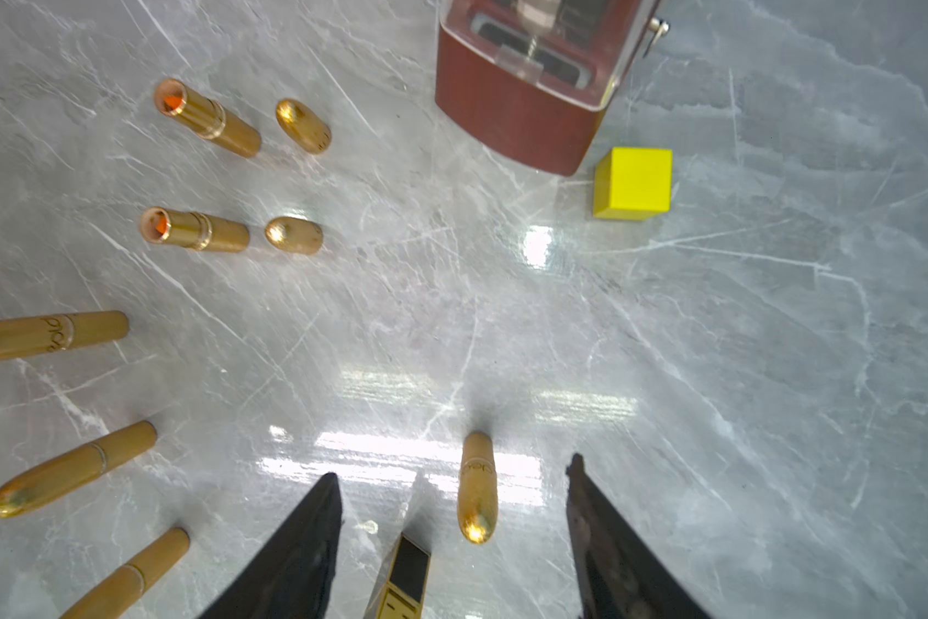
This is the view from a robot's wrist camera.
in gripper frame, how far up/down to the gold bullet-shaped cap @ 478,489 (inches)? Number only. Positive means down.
2.5
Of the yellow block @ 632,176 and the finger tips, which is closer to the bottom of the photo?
the finger tips
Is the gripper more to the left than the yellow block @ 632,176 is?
yep
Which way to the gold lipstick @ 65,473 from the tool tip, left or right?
left
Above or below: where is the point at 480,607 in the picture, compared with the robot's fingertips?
below
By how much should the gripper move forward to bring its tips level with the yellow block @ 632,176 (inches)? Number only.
5.0
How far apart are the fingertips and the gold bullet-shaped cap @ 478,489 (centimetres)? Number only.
8.0
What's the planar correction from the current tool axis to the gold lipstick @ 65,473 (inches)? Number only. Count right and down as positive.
[-7.8, 3.0]
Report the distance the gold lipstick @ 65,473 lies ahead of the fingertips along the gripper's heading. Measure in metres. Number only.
0.061
